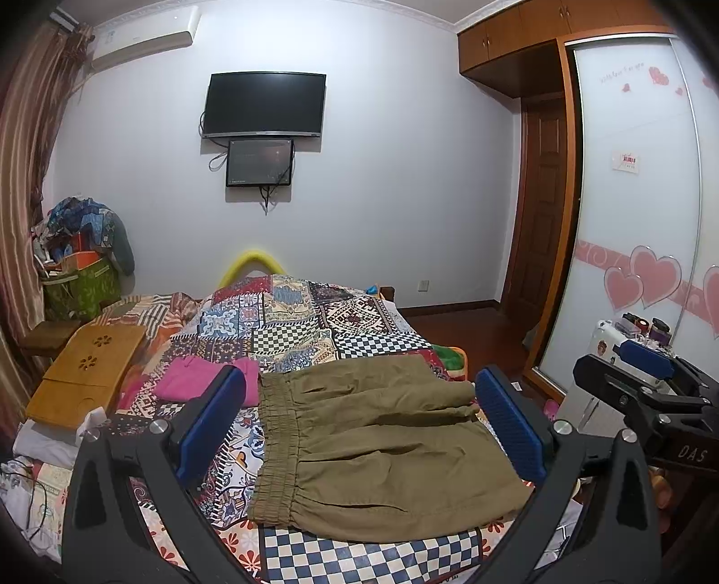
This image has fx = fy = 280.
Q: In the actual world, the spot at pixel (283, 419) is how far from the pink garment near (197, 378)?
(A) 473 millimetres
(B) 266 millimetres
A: B
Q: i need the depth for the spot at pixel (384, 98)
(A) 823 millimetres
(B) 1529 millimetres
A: B
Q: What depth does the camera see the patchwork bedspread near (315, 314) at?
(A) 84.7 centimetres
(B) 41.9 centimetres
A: A
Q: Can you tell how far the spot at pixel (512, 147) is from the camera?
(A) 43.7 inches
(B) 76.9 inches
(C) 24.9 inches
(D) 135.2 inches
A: B
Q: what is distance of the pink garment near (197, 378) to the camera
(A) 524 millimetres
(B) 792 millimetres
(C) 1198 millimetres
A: A
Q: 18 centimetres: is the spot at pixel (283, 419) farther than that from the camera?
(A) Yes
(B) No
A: A
